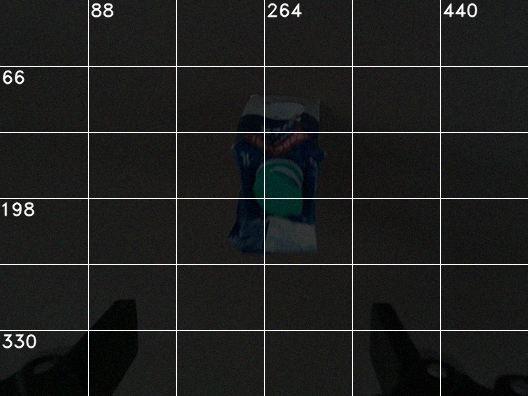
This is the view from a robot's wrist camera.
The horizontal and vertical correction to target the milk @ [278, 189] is 0.3 inches right and 1.4 inches up.
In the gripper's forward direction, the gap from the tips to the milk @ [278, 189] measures 3.4 inches.
